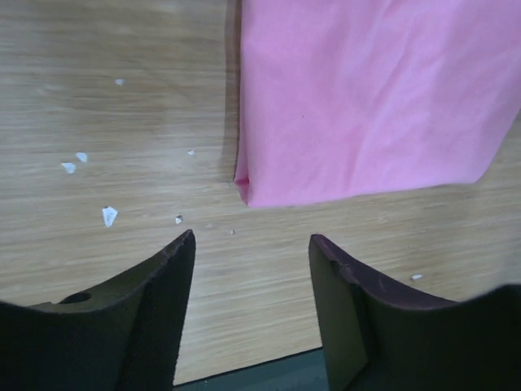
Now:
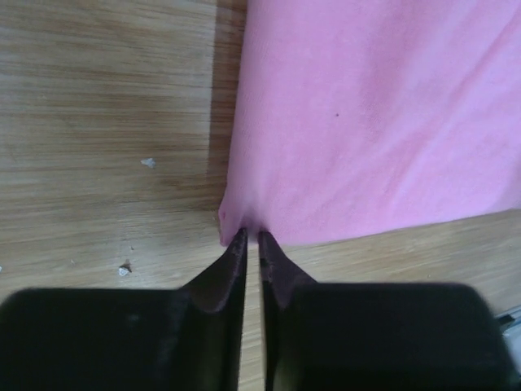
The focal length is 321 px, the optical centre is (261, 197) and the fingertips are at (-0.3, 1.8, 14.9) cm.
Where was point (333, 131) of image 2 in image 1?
[302, 127]
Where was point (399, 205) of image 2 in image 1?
[358, 177]
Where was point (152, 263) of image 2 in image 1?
[195, 216]
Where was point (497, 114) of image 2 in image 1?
[417, 111]
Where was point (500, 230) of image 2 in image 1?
[468, 208]
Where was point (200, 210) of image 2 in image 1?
[222, 182]
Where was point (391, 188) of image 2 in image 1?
[350, 164]
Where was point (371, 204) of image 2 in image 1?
[339, 176]
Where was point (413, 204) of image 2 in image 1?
[368, 175]
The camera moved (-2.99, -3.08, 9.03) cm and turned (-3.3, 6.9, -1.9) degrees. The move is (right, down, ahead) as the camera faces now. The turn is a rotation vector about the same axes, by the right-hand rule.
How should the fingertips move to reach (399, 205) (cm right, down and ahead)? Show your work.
Match in image 1: (358, 177)
Lens distortion: small
Without the rotation = (358, 177) rotated by (3.3, -6.9, 1.9) degrees = (318, 162)
Shift in x = 318 - 399 = -81 px
Pixels from centre = 318 - 261 = 57 px
Depth = (focal length × move right - pixels from centre × move ahead) / shift = (321 × (-2.99) - 57 × 9.03) / (-81) = (-959.79 - 514.71) / (-81) = -1474.5 / (-81) = 18.2 cm
Right of the camera = (x - centre x) × depth / focal length = (399 - 261) × 18.2 / 321 = 7.8 cm
Down from the camera = (y - centre y) × depth / focal length = (205 - 197) × 18.2 / 321 = 0.5 cm
From the fingertips = (right, down, depth) - fingertips = (7.8, 0.5, 18.2) - (-0.3, 1.8, 14.9) = (8.1, -1.3, 3.3) cm
Is that point where the fingertips would close? no
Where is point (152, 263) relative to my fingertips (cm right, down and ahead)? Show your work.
Match in image 1: (195, 216)
Lens distortion: small
Without the rotation = (195, 216) rotated by (3.3, -6.9, 1.9) degrees = (153, 195)
Shift in y = 195 - 263 = -68 px
Pixels from centre = 195 - 197 = -2 px
Depth = (focal length × move down - pixels from centre × move ahead) / shift = (321 × (-3.08) - (-2) × 9.03) / (-68) = (-988.68 - (-18.06)) / (-68) = -970.62 / (-68) = 14.3 cm
Right of the camera = (x - centre x) × depth / focal length = (152 - 261) × 14.3 / 321 = -4.9 cm
Down from the camera = (y - centre y) × depth / focal length = (263 - 197) × 14.3 / 321 = 2.9 cm
From the fingertips = (right, down, depth) - fingertips = (-4.9, 2.9, 14.3) - (-0.3, 1.8, 14.9) = (-4.6, 1.1, -0.6) cm
Is that point where the fingertips would close? maybe
